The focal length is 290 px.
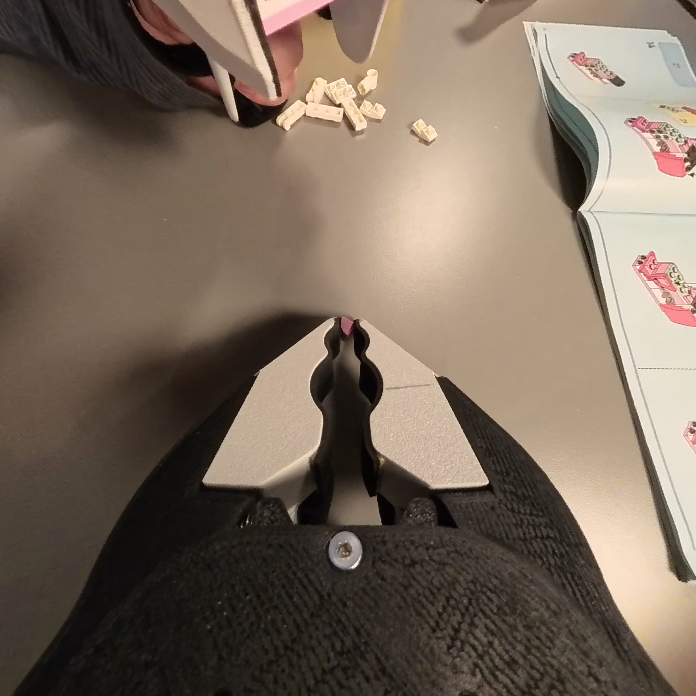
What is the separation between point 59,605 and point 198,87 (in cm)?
26.4

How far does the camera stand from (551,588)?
0.151 feet

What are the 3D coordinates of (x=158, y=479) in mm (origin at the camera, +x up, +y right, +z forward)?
(-30, -43, 66)

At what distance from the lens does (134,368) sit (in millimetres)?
143

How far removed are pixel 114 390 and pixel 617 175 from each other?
0.30 m

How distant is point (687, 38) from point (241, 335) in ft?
1.42

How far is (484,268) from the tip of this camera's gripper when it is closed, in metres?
0.09

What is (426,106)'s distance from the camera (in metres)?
0.21

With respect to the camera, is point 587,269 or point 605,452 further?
point 587,269

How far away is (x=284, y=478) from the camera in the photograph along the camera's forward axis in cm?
6.6

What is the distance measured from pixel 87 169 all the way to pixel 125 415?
15.5 cm

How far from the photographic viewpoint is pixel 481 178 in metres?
0.19

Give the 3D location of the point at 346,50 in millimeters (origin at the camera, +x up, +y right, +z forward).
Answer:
(141, -1, 138)

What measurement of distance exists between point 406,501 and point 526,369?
0.12 meters

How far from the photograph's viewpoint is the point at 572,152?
0.656ft

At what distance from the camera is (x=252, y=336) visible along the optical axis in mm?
151

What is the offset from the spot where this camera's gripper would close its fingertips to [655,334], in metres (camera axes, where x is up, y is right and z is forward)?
(-0.006, 0.169, 0.007)

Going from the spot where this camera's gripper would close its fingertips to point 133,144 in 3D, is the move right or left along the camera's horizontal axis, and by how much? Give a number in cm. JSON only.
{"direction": "left", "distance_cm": 13.5}

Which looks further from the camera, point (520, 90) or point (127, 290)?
point (520, 90)

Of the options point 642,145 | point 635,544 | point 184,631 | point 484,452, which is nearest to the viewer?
point 184,631

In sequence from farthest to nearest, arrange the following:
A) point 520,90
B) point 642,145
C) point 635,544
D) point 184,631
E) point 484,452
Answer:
point 520,90, point 642,145, point 635,544, point 484,452, point 184,631

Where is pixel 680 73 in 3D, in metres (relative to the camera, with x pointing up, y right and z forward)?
(0.216, 0.261, 0.229)

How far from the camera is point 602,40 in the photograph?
0.24 meters

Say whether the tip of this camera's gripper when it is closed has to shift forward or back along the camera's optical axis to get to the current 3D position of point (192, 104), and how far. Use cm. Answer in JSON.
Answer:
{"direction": "forward", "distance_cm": 3.7}

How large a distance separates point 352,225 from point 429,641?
0.18m

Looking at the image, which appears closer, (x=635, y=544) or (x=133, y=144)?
(x=635, y=544)

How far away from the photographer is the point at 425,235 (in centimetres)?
17.5
